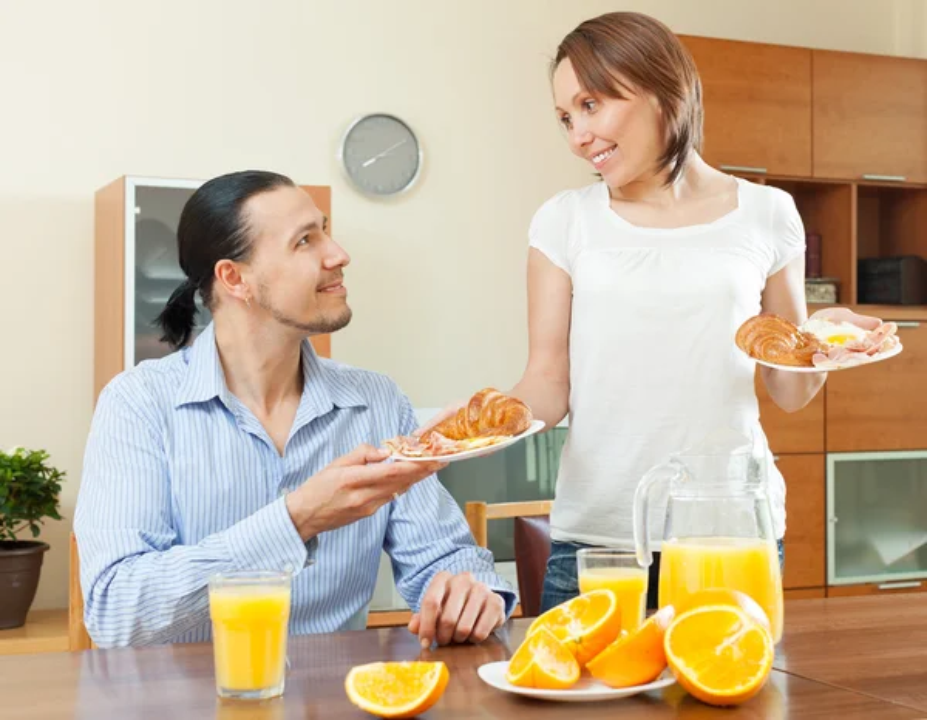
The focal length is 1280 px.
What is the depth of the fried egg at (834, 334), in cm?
185.4
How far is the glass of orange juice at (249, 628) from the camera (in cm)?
117.8
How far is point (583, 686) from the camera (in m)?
1.128
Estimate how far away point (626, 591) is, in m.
1.321
